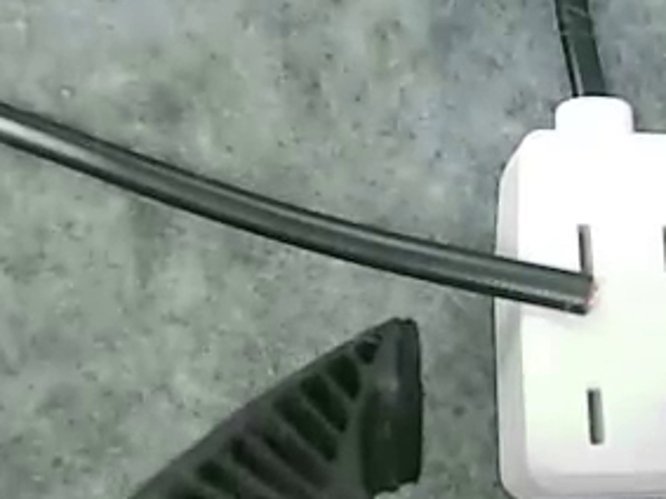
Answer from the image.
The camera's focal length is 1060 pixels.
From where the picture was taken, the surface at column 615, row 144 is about 143 millimetres away.
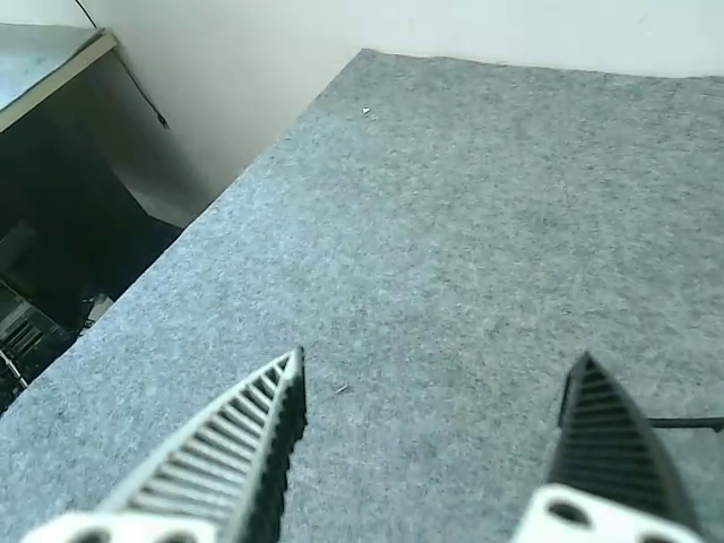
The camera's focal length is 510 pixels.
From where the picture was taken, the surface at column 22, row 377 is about 1361 millimetres away.
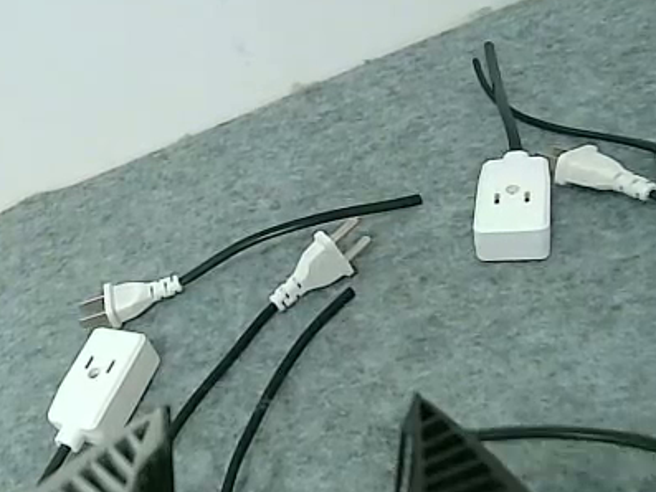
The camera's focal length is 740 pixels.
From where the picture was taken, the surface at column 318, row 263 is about 338 millimetres away.
